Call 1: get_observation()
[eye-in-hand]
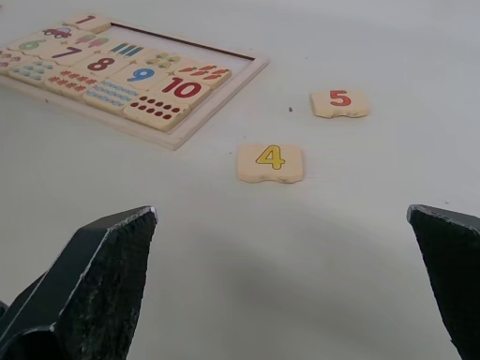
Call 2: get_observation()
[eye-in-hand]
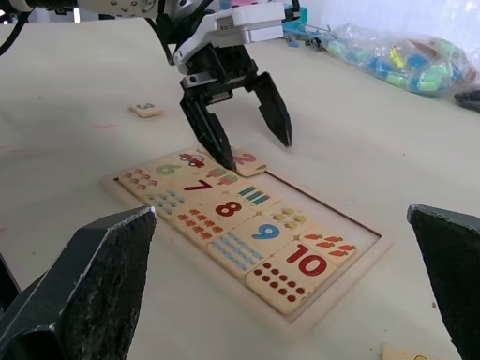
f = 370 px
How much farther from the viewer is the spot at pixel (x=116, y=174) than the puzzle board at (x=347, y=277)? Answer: 7.6 cm
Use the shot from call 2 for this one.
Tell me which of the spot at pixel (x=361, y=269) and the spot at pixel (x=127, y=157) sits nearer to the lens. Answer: the spot at pixel (x=361, y=269)
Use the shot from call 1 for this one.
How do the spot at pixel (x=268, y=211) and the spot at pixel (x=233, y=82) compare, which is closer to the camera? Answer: the spot at pixel (x=268, y=211)
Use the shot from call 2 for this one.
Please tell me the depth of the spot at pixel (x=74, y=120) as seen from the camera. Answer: 41.1 cm
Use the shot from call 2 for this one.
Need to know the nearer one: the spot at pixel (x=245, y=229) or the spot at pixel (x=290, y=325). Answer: the spot at pixel (x=290, y=325)
